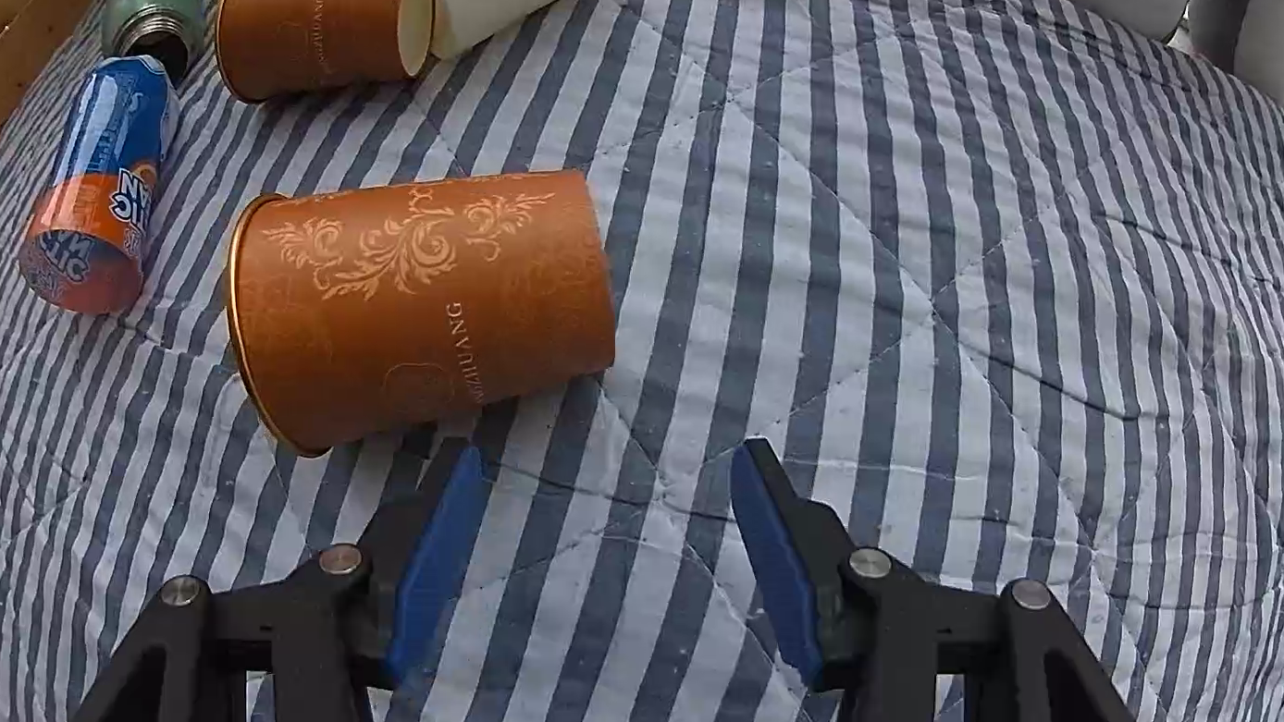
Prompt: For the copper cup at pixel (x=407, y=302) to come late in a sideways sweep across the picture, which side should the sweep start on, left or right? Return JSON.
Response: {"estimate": "right"}

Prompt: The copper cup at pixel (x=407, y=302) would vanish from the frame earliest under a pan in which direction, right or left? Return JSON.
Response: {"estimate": "right"}

